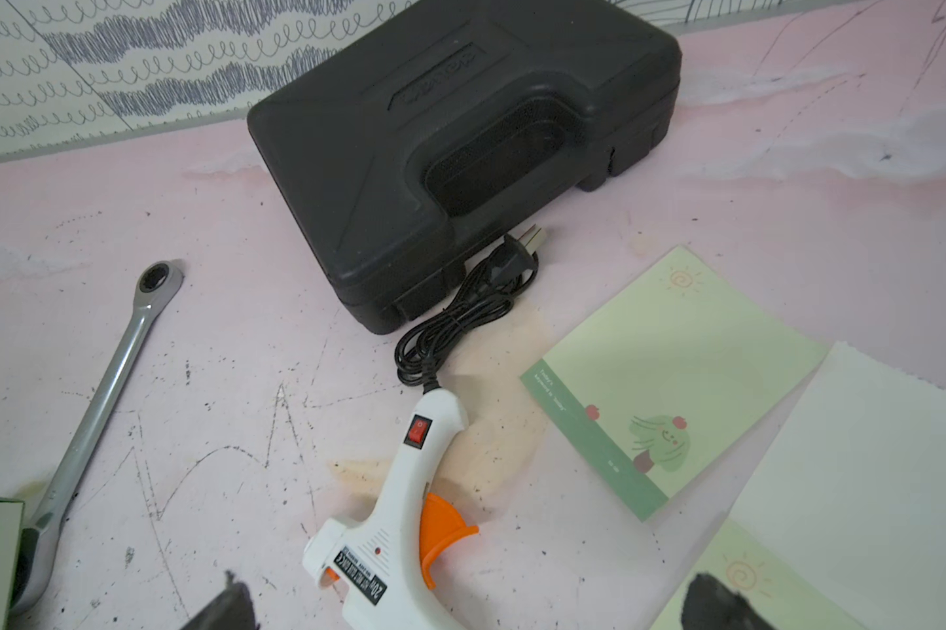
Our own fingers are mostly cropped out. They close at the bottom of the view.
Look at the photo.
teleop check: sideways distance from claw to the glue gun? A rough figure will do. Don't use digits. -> Left: four centimetres.
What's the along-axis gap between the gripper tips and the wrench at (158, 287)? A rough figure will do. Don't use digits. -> Twenty-six centimetres.
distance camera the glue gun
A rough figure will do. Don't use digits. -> Twenty centimetres.
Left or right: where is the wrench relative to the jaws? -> Left.
